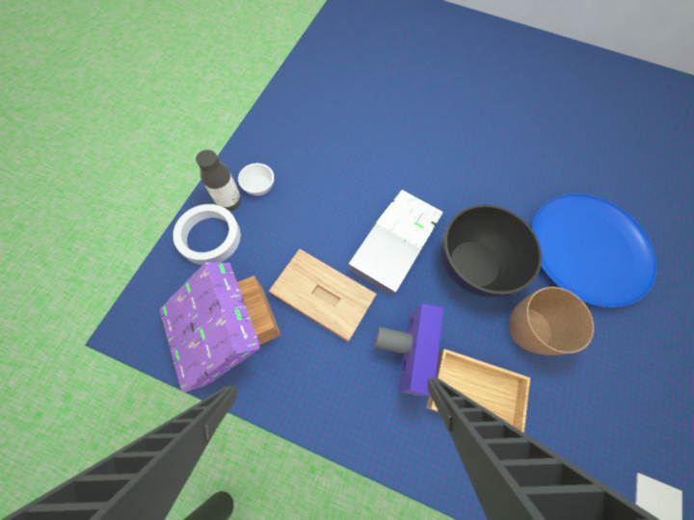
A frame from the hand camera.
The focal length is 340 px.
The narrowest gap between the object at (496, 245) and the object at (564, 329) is 1.3 cm.
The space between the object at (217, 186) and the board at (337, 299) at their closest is 14.0 cm.
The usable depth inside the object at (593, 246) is 1.6 cm.
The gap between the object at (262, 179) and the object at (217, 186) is 0.7 cm.
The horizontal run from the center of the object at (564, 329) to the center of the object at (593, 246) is 18.6 cm.
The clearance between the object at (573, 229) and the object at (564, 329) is 4.1 cm.
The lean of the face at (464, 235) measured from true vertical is 39°.
